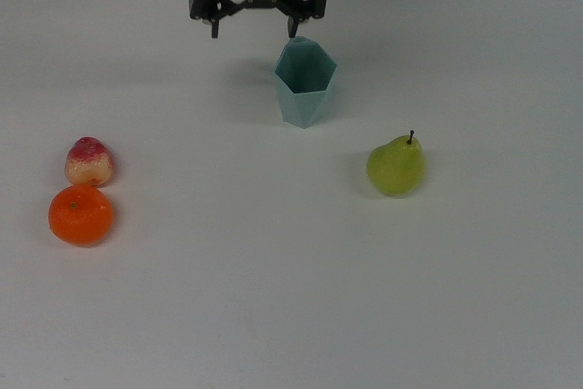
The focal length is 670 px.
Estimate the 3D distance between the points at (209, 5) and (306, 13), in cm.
11.1
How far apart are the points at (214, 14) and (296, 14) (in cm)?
9.2
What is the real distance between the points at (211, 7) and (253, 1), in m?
0.058
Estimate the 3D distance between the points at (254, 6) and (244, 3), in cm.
2.2
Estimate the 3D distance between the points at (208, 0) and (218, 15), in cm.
2.2
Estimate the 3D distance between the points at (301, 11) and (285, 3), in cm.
3.7
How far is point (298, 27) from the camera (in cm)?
78.9
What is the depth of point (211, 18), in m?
0.744
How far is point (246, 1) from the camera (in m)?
0.709
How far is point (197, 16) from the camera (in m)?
0.737
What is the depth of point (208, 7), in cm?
74.2
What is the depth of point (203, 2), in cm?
71.7
